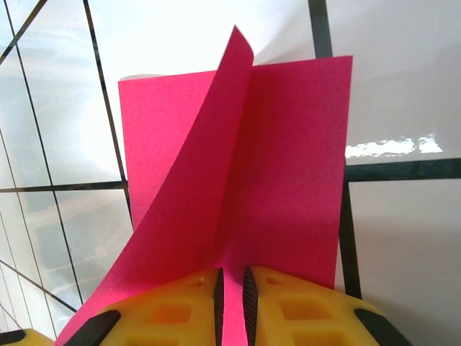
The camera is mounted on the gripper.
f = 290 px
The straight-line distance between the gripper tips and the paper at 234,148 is 4 cm.
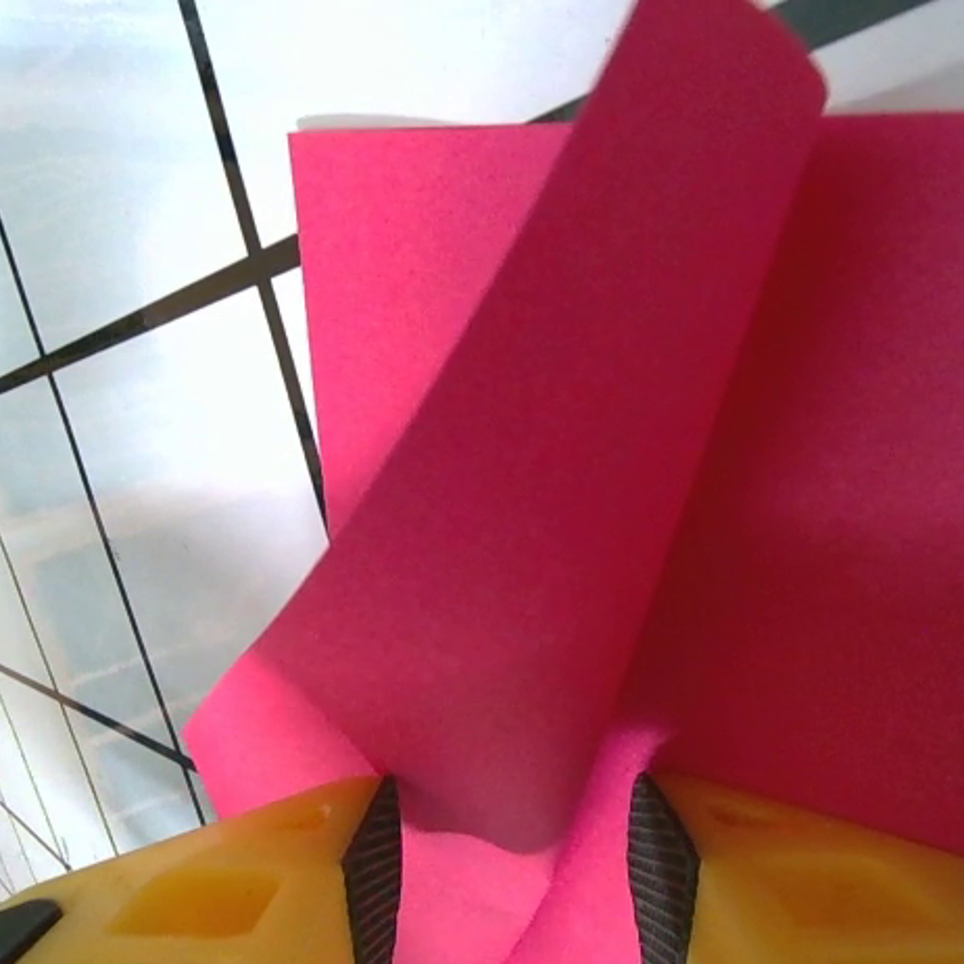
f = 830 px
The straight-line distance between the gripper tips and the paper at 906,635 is 5 cm.
